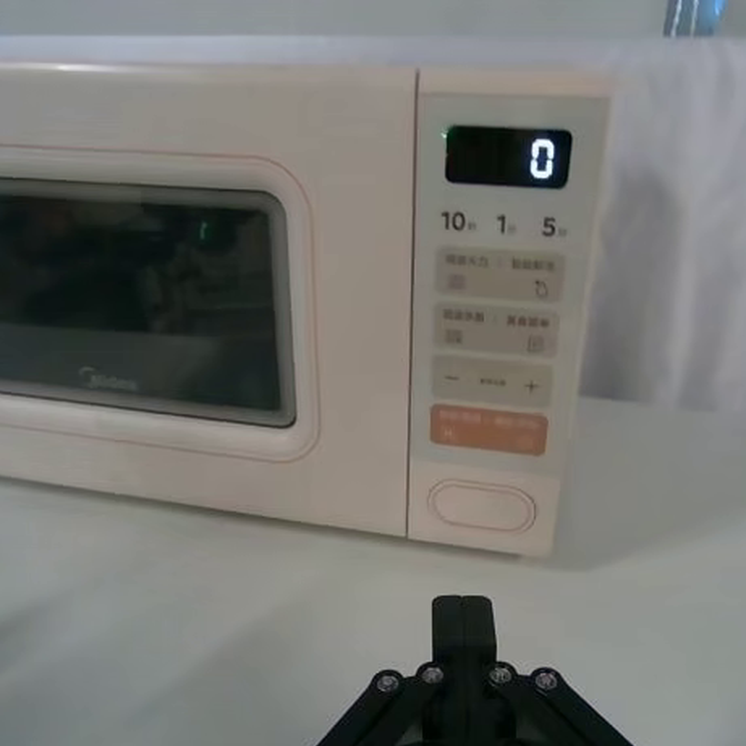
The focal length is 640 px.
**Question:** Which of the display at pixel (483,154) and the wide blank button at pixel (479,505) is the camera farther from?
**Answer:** Depth comparison of the display at pixel (483,154) and the wide blank button at pixel (479,505): the farther is the wide blank button.

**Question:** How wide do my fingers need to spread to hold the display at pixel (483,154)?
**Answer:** The display at pixel (483,154) is roughly 2.3 cm across.

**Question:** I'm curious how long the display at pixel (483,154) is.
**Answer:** Judging from the image, the display at pixel (483,154) is about 5.1 cm long.

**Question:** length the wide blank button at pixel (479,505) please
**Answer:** The actual length of the wide blank button at pixel (479,505) is close to 5.7 cm.

